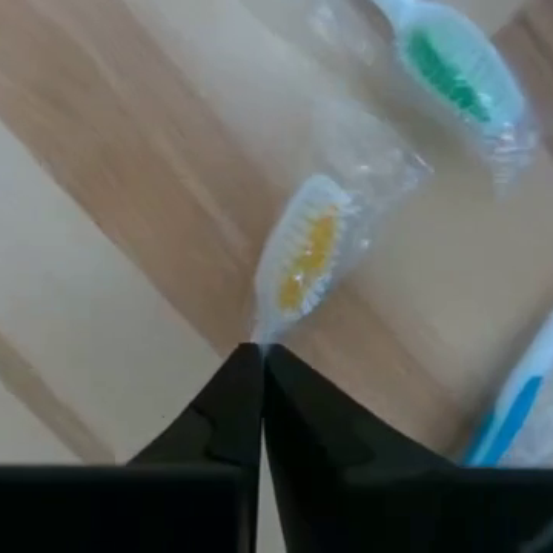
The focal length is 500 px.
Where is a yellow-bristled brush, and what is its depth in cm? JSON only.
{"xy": [303, 254], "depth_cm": 11.2}
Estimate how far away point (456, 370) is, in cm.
11.7
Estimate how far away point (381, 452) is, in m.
0.061
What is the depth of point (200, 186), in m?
0.111
